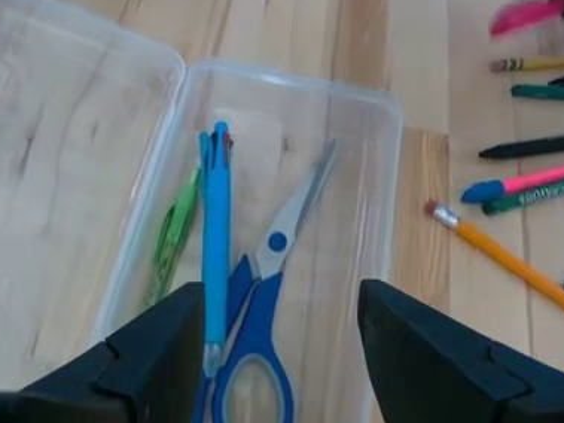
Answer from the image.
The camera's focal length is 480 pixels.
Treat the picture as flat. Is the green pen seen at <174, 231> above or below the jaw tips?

The green pen seen at <174, 231> appears above the jaw tips in the picture.

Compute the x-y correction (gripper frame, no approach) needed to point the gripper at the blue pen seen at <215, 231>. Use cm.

The sideways and vertical offset from the gripper's axis to the blue pen seen at <215, 231> is 2.5 cm left and 3.7 cm down.

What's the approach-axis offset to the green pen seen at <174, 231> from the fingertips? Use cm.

That'd be 15.2 cm.

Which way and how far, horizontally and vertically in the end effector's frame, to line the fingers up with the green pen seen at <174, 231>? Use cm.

Move the gripper 4.7 cm left and 4.1 cm down.

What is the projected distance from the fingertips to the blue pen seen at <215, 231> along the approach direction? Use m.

Around 0.142 m to go.

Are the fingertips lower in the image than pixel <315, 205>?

Yes.

